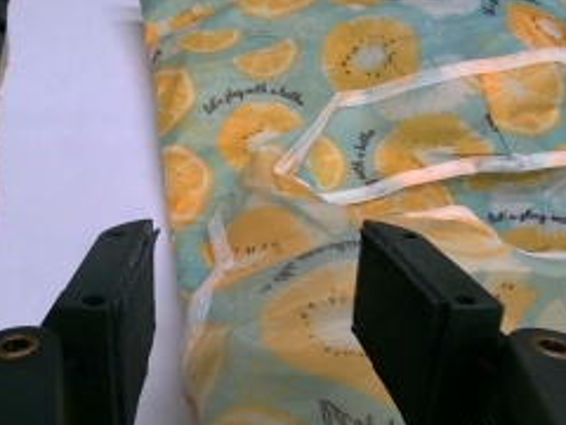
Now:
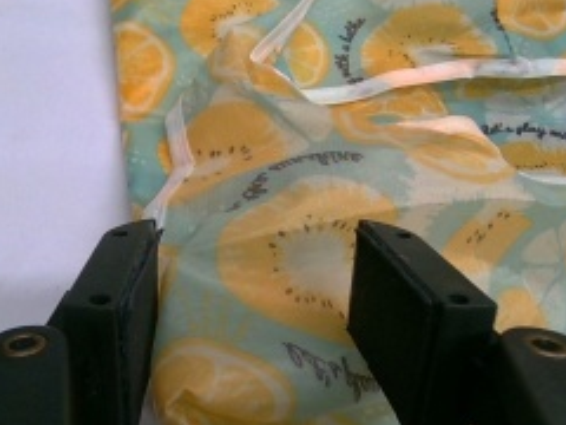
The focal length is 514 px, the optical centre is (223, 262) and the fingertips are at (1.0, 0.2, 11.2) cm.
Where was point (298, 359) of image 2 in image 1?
[329, 417]
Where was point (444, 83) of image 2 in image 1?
[450, 179]
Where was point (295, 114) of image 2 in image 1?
[316, 213]
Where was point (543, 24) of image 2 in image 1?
[534, 123]
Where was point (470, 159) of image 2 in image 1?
[469, 239]
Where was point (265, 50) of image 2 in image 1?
[287, 163]
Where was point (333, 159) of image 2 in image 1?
[349, 247]
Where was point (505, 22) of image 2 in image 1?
[499, 124]
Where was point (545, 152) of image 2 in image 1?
[548, 236]
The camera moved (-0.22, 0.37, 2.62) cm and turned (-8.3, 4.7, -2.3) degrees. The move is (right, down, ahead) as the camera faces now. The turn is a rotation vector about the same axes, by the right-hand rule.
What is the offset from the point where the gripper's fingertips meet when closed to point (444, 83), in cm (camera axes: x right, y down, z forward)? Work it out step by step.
Same point in image 1: (450, 179)
Lens distortion: small
With the camera's turn undone = (450, 179) rotated by (8.3, -4.7, 2.3) degrees = (412, 113)
Shift in x = 412 - 444 = -32 px
Pixels from centre = 412 - 223 = 189 px
Depth = (focal length * move right - pixels from centre * move ahead) / shift = (514 * (-0.22) - 189 * 2.62) / (-32) = (-113.08 - 495.18) / (-32) = -608.26 / (-32) = 19.0 cm
Right of the camera = (x - centre x) * depth / focal length = (444 - 223) * 19.0 / 514 = 8.2 cm
Down from the camera = (y - centre y) * depth / focal length = (83 - 262) * 19.0 / 514 = -6.6 cm
From the fingertips = (right, down, depth) - fingertips = (8.2, -6.6, 19.0) - (1.0, 0.2, 11.2) = (7.2, -6.8, 7.8) cm
Between the fingers? no
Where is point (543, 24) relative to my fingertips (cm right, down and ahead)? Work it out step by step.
Same point in image 1: (534, 123)
Lens distortion: small
With the camera's turn undone = (534, 123) rotated by (8.3, -4.7, 2.3) degrees = (499, 60)
Shift in x = 499 - 543 = -44 px
Pixels from centre = 499 - 223 = 276 px
Depth = (focal length * move right - pixels from centre * move ahead) / shift = (514 * (-0.22) - 276 * 2.62) / (-44) = (-113.08 - 723.12) / (-44) = -836.2 / (-44) = 19.0 cm
Right of the camera ~ 12.0 cm
Down from the camera ~ -8.9 cm
From the fingertips = (right, down, depth) - fingertips = (12.0, -8.9, 19.0) - (1.0, 0.2, 11.2) = (11.0, -9.1, 7.8) cm
Between the fingers? no
